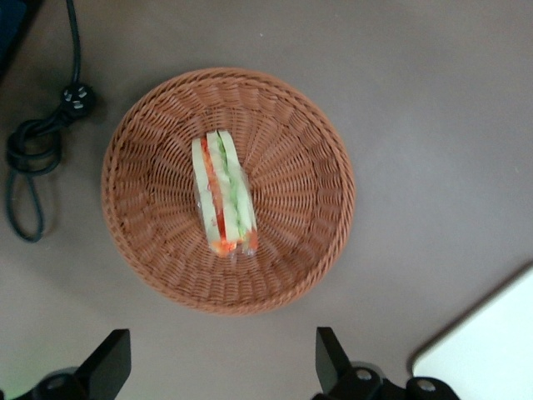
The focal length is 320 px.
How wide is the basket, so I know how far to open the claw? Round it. About 29cm, judging by the image.
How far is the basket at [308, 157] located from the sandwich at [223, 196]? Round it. approx 13cm
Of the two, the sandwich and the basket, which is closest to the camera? It's the sandwich.
